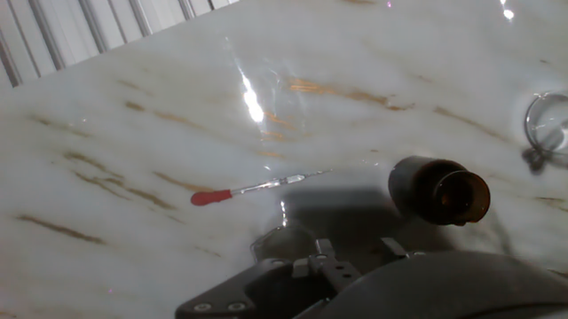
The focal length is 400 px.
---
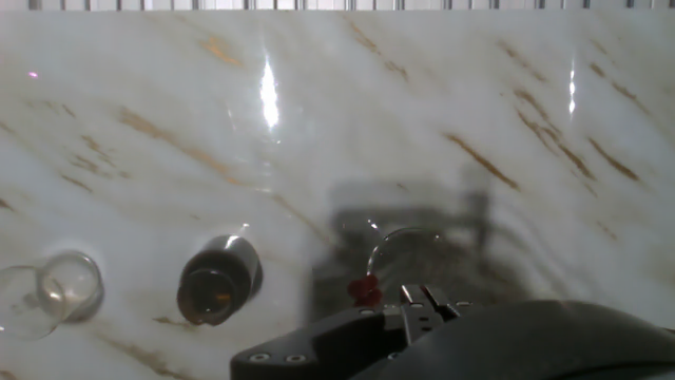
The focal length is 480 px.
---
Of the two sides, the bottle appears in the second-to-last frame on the right.
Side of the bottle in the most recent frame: left.
